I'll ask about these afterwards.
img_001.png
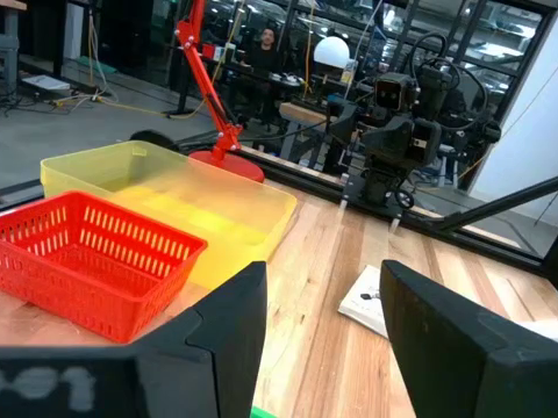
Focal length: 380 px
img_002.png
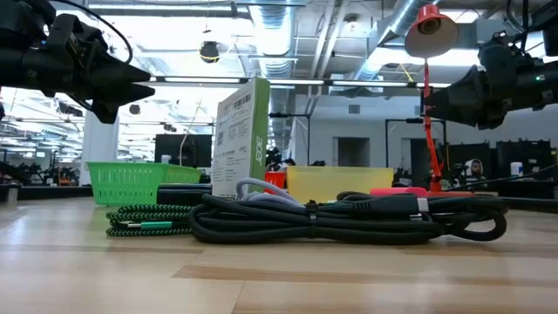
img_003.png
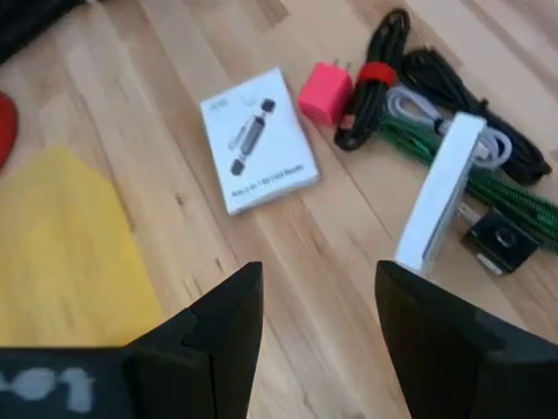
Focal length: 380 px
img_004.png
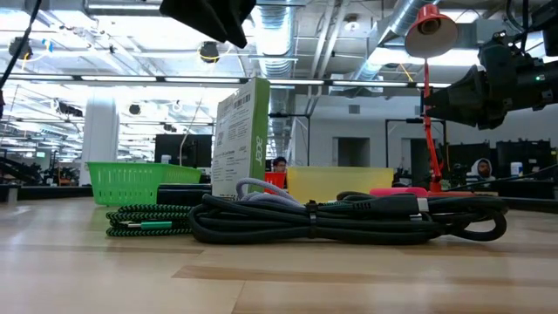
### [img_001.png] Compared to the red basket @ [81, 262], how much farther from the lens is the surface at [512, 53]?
About 11.7 ft

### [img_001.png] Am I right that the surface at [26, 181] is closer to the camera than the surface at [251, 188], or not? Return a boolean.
False

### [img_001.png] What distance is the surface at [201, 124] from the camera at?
About 14.3 ft

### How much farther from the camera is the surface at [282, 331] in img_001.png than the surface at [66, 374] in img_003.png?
1.1 ft

